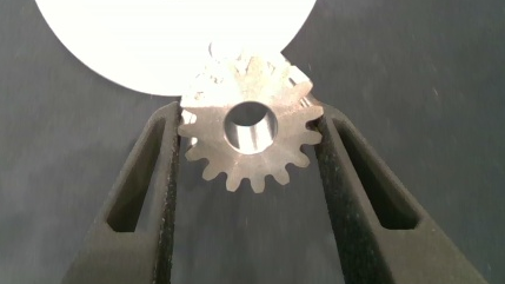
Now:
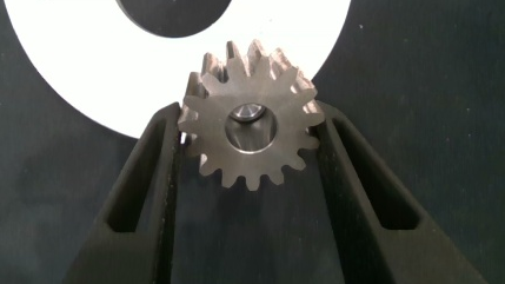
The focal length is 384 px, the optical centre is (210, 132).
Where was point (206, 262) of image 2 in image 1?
[196, 207]
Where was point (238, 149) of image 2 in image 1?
moved
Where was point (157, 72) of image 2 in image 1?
[157, 25]
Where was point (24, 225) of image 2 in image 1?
[31, 169]
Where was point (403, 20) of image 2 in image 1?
out of view
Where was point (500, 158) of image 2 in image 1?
[464, 114]
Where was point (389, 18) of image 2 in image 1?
out of view
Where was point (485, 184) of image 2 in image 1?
[451, 138]
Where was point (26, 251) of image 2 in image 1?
[32, 194]
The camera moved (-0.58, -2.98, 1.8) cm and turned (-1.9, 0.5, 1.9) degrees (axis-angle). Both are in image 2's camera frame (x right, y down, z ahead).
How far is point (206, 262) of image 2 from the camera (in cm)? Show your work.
Same point in image 1: (196, 207)
Lens distortion: small
With the camera's turn undone = (196, 207) rotated by (1.9, -0.5, -1.9) degrees = (195, 194)
Shift in y = 194 − 262 = -68 px
Pixels from centre = 194 − 132 = 62 px
Depth = (focal length × move down − pixels from centre × move ahead) / shift = (384 × (-2.98) − 62 × 1.8) / (-68) = (-1144.32 − 111.6) / (-68) = -1255.92 / (-68) = 18.5 cm
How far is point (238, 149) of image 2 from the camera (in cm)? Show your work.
Same point in image 1: it moved, so can't triangulate
Depth ≈ 11.0 cm
